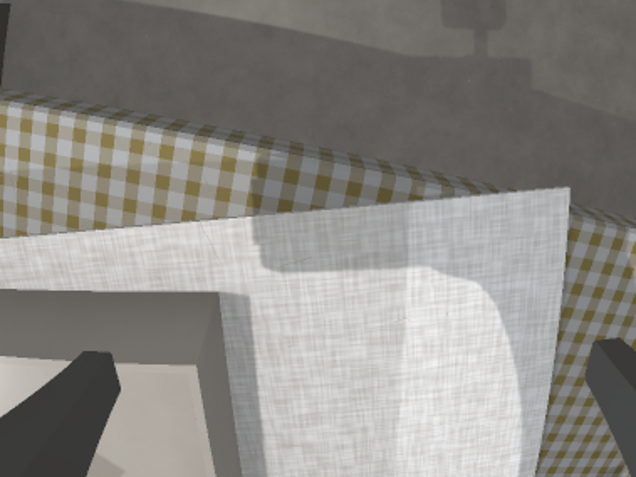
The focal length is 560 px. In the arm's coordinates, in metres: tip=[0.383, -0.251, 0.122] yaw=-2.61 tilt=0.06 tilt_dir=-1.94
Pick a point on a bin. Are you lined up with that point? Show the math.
Bin: pixel (141, 442)
Where the gripper would land: (330, 194)
Error right in the image ≈ -0.100 m
Error up in the image ≈ -0.126 m
Image right, in the arm's axes = (cos(yaw), sin(yaw)) = (cos(-2.61), sin(-2.61)) = (-0.862, -0.507)
Image up, in the arm's axes = (-sin(yaw), cos(yaw)) = (0.507, -0.862)
Move = error right * image right + error up * image up = -0.100 * (-0.862, -0.507) + (-0.126) * (0.507, -0.862) = (0.022, 0.159) m
Goal = tip + move = (0.383, -0.251) + (0.022, 0.159) = (0.405, -0.092) m
Distance to move = sqrt(0.022^2 + 0.159^2) = 0.161 m
Lined up (within 0.02 m)? 0.161 >= 0.02, so no
